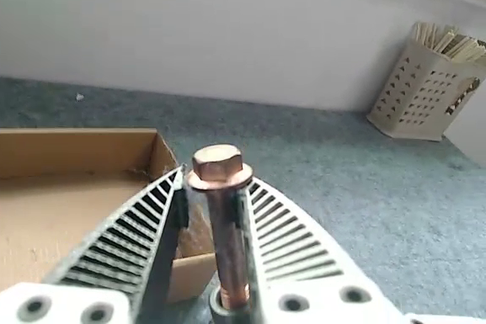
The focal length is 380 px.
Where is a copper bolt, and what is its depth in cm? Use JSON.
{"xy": [221, 224], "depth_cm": 12.1}
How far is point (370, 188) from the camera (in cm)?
48.1
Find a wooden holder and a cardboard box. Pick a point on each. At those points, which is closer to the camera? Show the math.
Wooden holder: at (431, 81), depth ≈ 61.3 cm
Cardboard box: at (49, 207), depth ≈ 30.8 cm
Depths: 30.8 < 61.3
Closer to the camera: cardboard box
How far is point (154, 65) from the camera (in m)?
0.513
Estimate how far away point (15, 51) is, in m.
0.437
